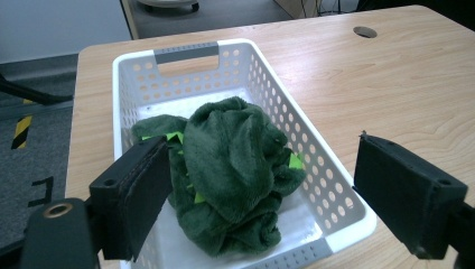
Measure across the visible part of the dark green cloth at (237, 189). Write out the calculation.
True size ≈ 13.3 cm
Edges: (198, 110), (267, 249)
Size in the image = √((267 − 198)² + (249 − 110)²) = 155 px
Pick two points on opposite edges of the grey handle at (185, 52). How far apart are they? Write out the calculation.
True size ≈ 7.7 cm
Edges: (155, 57), (218, 48)
Size in the image = √((218 − 155)² + (57 − 48)²) = 64 px
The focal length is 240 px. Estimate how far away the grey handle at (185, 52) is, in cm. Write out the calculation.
Distance from the camera = focal length × true size / size in the image = 240 × 7.7 / 64 = 28.9 cm
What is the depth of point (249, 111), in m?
0.205
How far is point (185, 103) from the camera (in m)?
0.338
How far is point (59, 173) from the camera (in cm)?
91.7
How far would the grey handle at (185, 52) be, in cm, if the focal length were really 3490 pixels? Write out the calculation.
Distance from the camera = focal length × true size / size in the image = 3490 × 7.7 / 64 = 419.9 cm
